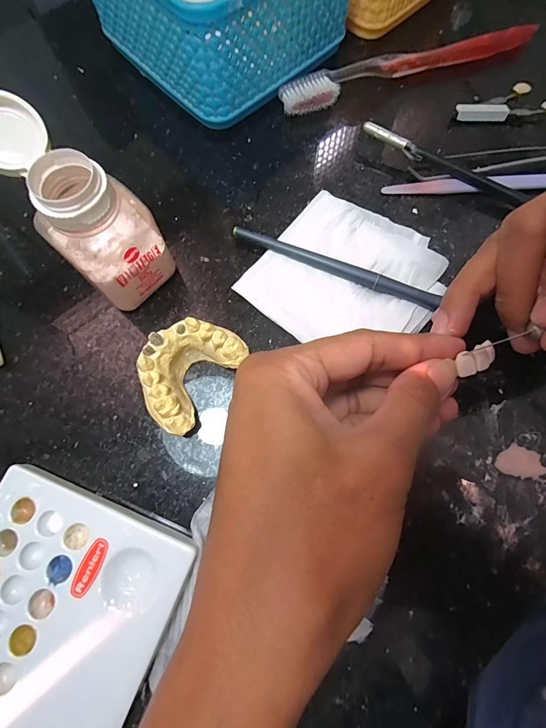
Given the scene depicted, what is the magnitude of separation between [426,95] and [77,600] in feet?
1.134

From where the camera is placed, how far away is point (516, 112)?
224mm

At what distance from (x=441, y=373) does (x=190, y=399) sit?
115mm

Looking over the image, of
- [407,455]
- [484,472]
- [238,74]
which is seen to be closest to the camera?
[407,455]

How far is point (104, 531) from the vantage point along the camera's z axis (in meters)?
0.146

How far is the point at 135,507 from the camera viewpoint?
0.159 m

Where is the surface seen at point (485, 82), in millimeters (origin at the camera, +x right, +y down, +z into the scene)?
(148, -197, 236)

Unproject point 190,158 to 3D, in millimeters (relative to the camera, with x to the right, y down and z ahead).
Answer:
(-52, -130, 214)

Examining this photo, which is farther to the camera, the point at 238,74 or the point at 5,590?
the point at 238,74

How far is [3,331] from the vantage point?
18.2cm

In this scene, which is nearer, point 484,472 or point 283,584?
point 283,584

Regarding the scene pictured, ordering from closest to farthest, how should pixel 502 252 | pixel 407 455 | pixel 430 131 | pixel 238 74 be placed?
pixel 407 455 < pixel 502 252 < pixel 238 74 < pixel 430 131

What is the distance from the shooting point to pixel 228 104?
0.206 m

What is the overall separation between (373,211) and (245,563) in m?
0.197

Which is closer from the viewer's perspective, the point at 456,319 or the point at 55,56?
the point at 456,319

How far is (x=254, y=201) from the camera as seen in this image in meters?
0.206

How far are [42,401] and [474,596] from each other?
0.224 metres

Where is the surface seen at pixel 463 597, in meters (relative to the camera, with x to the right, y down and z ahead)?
(0.085, 0.104, 0.150)

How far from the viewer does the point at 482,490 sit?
6.42 inches

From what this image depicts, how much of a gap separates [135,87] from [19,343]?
0.189 metres

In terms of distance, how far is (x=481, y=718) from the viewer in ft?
0.912

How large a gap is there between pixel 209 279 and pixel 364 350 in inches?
4.11

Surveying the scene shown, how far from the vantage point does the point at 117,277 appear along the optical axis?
157mm
